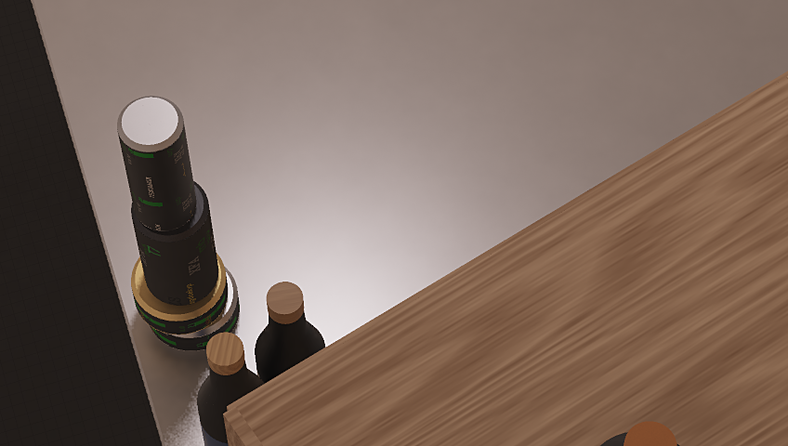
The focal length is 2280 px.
Operator: Who is nearer to the camera, pixel <58, 29> or the can seen at <179, 256>?
[a] the can seen at <179, 256>
[b] pixel <58, 29>
Robot: [a]
Operator: Need depth of pixel <273, 268> from the camera.
[a] 2.12 m
[b] 6.61 m
[c] 1.20 m
[d] 3.74 m
Robot: [a]
Operator: Say the depth of pixel <272, 2>.
[a] 5.60 m
[b] 2.27 m
[c] 1.45 m
[d] 3.56 m
Robot: [b]
Operator: Work out how far pixel <273, 268> is from the can seen at <179, 256>.
[a] 0.35 m
[b] 0.19 m
Robot: [b]
Operator: distance from camera to pixel <605, 333>?
[a] 1.55 m
[b] 3.33 m
Robot: [a]
Operator: Let me check the distance from pixel <272, 2> to pixel <476, 268>.
[a] 1.49 m
[b] 0.76 m
Robot: [b]
Operator: distance pixel <14, 420> and pixel <473, 116>
[a] 0.64 m
[b] 1.01 m
Robot: [b]
Operator: How far do you reckon pixel <605, 333> is from pixel <58, 29>?
[a] 0.90 m
[b] 0.43 m
Robot: [a]
